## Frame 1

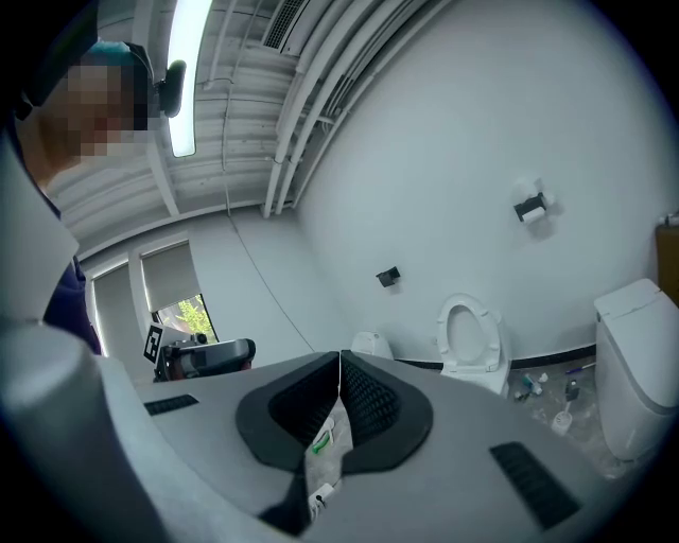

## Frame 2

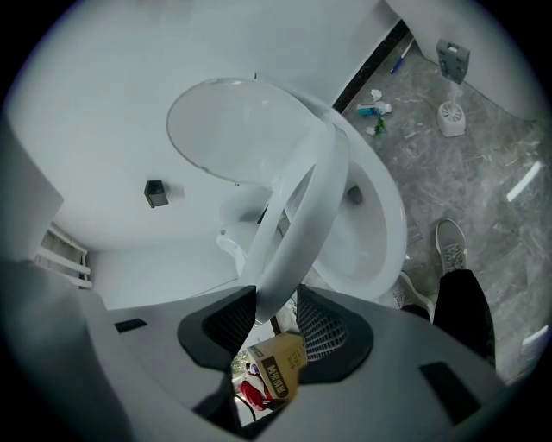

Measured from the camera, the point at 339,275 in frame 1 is 2.0 m away.
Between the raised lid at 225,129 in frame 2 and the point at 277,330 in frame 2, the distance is 2.0 m.
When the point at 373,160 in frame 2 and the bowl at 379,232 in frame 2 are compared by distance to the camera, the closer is the point at 373,160 in frame 2.
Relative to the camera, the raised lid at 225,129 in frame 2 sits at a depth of 0.3 m.
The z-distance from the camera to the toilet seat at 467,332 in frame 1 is 0.7 m.
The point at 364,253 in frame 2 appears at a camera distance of 0.4 m.
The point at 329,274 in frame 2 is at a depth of 0.4 m.
